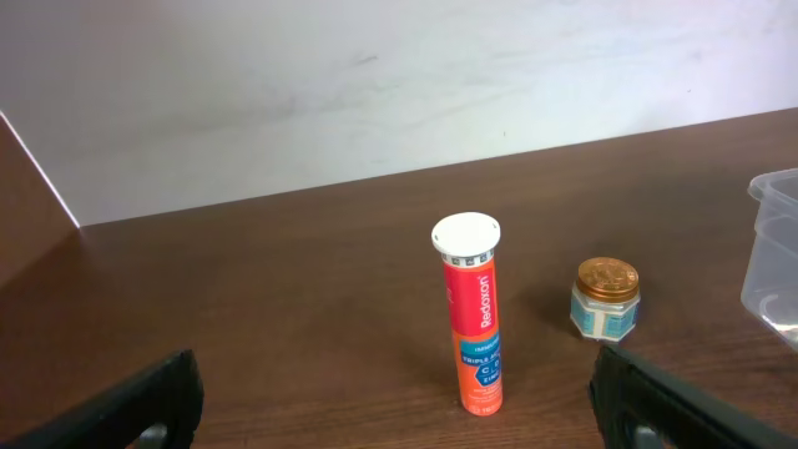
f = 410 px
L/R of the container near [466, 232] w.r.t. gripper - right
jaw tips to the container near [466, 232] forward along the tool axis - 4.2 inches
